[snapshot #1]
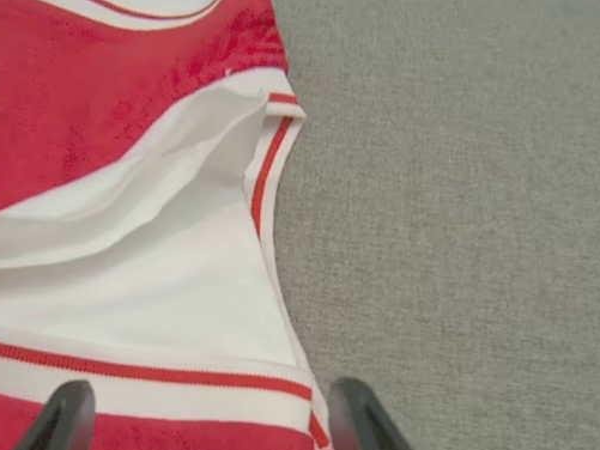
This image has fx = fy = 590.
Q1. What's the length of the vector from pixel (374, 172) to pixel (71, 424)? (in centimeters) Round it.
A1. 17

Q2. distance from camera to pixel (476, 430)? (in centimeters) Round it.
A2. 17

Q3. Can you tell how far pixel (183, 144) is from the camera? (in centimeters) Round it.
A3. 19

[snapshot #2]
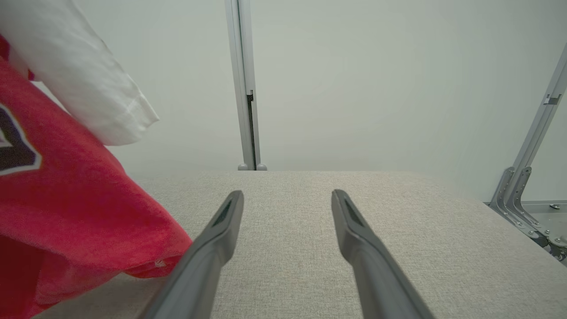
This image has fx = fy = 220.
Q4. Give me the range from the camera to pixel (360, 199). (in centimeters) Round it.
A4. 37

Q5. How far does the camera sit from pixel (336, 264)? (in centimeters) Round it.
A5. 25

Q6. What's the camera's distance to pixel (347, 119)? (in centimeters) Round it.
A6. 74

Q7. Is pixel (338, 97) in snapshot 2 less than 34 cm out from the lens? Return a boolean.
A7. False

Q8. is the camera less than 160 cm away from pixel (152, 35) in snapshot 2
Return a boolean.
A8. True

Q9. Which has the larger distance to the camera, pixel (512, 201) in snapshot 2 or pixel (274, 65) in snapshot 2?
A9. pixel (512, 201) in snapshot 2

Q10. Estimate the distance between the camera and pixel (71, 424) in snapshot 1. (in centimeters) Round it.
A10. 8

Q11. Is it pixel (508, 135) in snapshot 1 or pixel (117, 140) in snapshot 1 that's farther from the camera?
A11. pixel (508, 135) in snapshot 1

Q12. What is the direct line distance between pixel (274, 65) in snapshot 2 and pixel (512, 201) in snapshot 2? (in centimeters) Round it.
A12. 107

